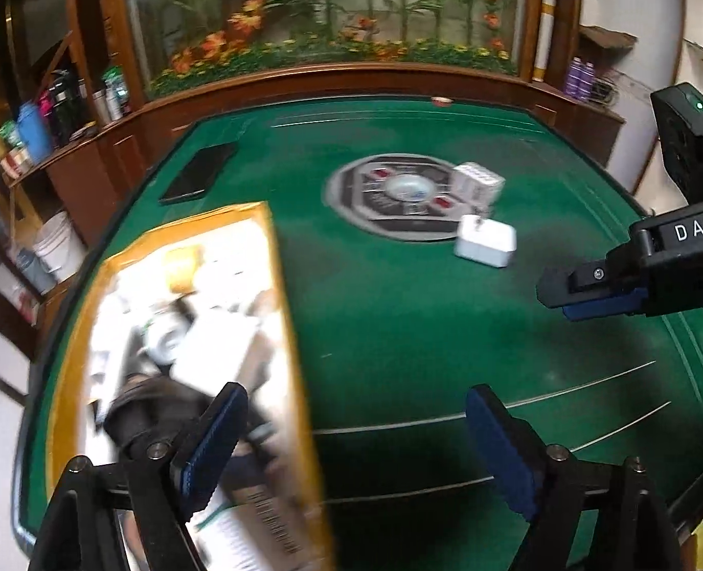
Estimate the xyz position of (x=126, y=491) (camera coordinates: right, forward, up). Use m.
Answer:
(-0.059, 0.052, -0.052)

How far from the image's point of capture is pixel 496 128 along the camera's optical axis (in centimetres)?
51.6

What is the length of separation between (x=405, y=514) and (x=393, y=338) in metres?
0.12

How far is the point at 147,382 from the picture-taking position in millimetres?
148

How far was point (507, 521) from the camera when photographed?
129mm

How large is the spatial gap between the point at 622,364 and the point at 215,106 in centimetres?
148.4

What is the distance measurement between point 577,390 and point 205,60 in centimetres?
152.7

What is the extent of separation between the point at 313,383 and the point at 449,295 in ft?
0.42

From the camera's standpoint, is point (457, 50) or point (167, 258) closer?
point (167, 258)

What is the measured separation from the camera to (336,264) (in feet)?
0.89

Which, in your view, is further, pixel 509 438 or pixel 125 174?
pixel 125 174

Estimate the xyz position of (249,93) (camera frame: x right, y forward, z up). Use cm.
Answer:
(-42.4, 108.3, 80.5)

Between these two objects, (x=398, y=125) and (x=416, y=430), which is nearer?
(x=416, y=430)

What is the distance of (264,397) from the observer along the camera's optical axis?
0.19 m

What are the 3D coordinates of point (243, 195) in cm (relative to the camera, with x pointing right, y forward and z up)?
(-13.3, 35.9, 11.2)

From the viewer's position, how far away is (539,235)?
0.30m

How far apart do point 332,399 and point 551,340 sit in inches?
6.96

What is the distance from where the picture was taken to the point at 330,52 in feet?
3.46

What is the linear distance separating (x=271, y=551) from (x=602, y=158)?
1.94 m

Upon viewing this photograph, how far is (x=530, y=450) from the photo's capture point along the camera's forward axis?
65mm

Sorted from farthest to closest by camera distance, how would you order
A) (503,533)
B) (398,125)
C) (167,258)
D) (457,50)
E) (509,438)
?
(457,50)
(398,125)
(167,258)
(503,533)
(509,438)

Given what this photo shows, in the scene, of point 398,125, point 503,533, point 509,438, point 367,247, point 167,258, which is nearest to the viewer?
point 509,438

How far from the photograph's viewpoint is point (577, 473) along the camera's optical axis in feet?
0.18
